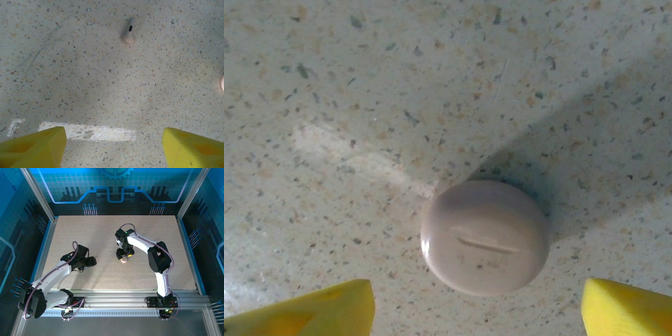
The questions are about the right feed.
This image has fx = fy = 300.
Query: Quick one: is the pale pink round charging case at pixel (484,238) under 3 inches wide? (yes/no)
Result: yes
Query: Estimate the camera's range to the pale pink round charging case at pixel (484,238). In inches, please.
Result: Around 4.2 inches.
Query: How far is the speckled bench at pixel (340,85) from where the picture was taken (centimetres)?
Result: Looks like 10.6 centimetres.
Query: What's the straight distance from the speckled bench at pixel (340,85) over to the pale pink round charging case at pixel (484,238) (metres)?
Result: Somewhere around 0.073 metres.
